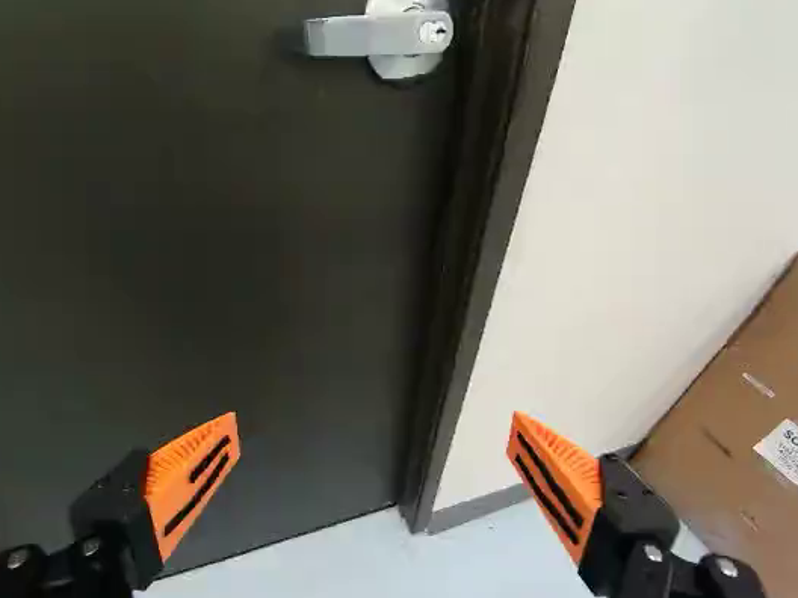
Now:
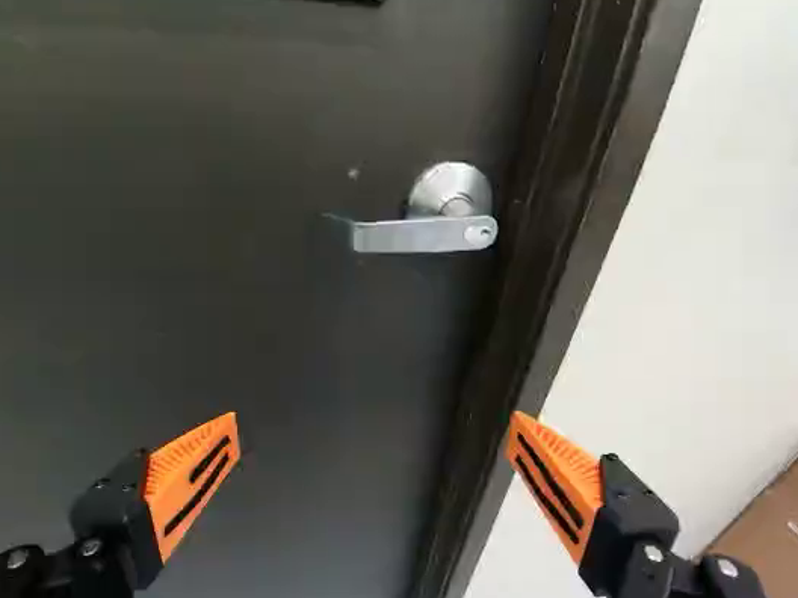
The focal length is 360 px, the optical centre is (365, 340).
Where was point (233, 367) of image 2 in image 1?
[208, 218]
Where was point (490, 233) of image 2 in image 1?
[446, 32]
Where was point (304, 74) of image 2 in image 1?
out of view
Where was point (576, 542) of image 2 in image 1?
on the gripper
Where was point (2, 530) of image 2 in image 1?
[9, 406]
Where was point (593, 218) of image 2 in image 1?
[545, 8]
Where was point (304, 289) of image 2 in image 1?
[268, 124]
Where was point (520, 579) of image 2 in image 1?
[499, 435]
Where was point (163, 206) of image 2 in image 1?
[112, 24]
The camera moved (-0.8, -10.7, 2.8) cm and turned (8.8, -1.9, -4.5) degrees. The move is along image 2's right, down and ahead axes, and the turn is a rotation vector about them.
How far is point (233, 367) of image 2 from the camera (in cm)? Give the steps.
In image 1: (208, 218)
Lens distortion: small
With the camera's turn undone = (208, 218) rotated by (-8.8, 1.9, 4.5) degrees = (235, 267)
Parallax in y = 267 − 367 = -100 px
Pixels from centre = 267 − 340 = -73 px
Depth = (focal length × move down − pixels from centre × move ahead) ÷ parallax = (360 × (-10.7) − (-73) × 2.8) ÷ (-100) = (-3852 − (-204.4)) ÷ (-100) = -3647.6 ÷ (-100) = 36.5 cm
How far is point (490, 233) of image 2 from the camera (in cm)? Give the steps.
In image 1: (446, 32)
Lens distortion: small
With the camera's turn undone = (446, 32) rotated by (-8.8, 1.9, 4.5) degrees = (469, 122)
Parallax in y = 122 − 233 = -111 px
Pixels from centre = 122 − 340 = -218 px
Depth = (focal length × move down − pixels from centre × move ahead) ÷ parallax = (360 × (-10.7) − (-218) × 2.8) ÷ (-111) = (-3852 − (-610.4)) ÷ (-111) = -3241.6 ÷ (-111) = 29.2 cm
